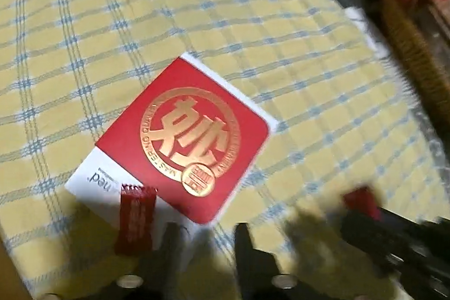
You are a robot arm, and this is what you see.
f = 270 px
Q: Width of the small red sachet please. Measure in inches. A rough figure will do.
A: Maybe 1 inch.
Q: Estimate the camera's range to the yellow checked cloth. Measure in inches. A rough figure will do.
A: Close to 9 inches.
Q: Distance of the small red sachet at pixel (135,219) relative to the yellow checked cloth at pixel (165,13)? Measure in inches. A rough figure will do.
A: Straight line: 7 inches.
